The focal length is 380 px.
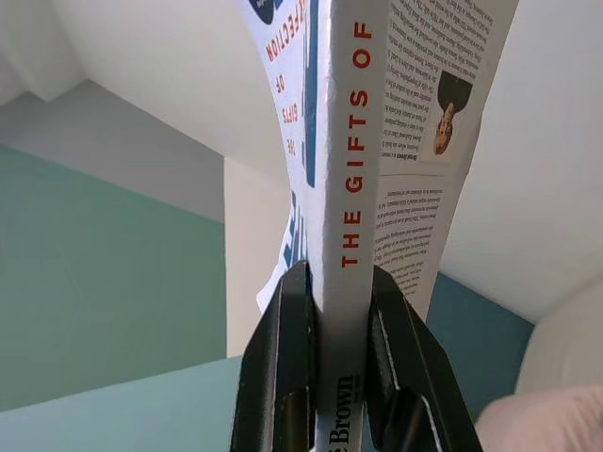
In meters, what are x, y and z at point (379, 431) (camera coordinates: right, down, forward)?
(0.014, 0.038, 0.068)

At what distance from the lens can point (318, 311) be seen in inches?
2.92

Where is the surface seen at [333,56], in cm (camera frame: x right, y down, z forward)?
(0.5, -2.7, 6.2)

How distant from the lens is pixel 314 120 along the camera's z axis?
0.221ft

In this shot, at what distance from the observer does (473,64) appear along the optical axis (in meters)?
0.133

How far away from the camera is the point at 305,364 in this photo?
65 mm

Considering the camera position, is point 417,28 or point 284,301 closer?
point 284,301

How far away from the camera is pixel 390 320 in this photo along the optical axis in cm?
7.2

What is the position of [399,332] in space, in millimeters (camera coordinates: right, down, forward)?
(18, 21, 71)

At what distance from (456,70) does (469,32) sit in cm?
1.2

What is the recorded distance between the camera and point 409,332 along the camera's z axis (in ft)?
0.232

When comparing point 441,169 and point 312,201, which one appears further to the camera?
point 441,169

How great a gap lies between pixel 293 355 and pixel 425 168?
0.297ft

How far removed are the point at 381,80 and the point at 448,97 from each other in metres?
0.078

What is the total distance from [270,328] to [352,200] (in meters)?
0.028

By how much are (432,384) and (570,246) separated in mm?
977

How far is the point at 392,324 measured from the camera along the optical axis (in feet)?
0.236

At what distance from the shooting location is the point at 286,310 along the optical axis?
0.240 feet

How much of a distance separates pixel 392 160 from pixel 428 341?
0.208 feet

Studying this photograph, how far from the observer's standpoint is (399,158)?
0.121 meters

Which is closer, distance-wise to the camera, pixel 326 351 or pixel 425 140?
pixel 326 351
